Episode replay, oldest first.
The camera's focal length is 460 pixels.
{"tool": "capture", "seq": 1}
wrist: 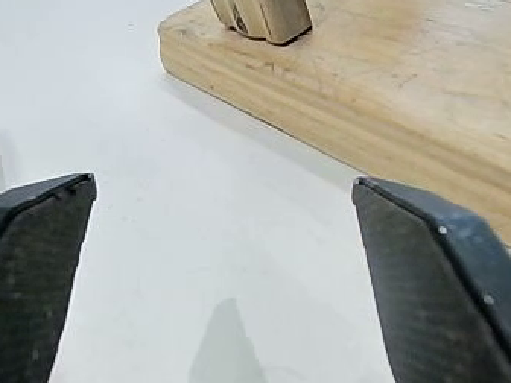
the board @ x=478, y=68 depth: 14.8 cm.
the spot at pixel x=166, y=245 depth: 14.7 cm.
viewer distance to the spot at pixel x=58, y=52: 25.4 cm.
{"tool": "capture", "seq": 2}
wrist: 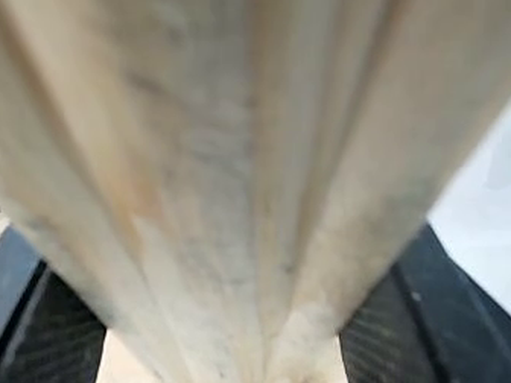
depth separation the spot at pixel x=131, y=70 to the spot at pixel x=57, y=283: 2.2 cm.
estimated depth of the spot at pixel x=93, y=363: 7.5 cm.
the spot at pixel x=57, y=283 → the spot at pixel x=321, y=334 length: 4.2 cm.
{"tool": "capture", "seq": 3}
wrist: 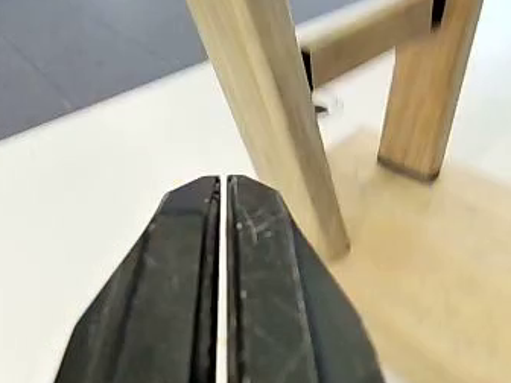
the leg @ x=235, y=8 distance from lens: 13.8 cm.
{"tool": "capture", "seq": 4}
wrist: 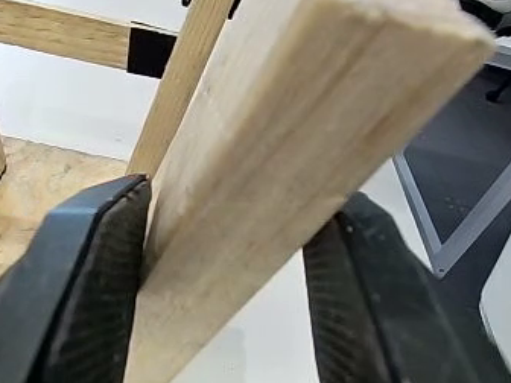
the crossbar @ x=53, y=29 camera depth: 22.3 cm.
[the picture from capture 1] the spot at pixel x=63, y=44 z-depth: 26.1 cm.
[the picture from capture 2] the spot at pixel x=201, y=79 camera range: 4.2 cm.
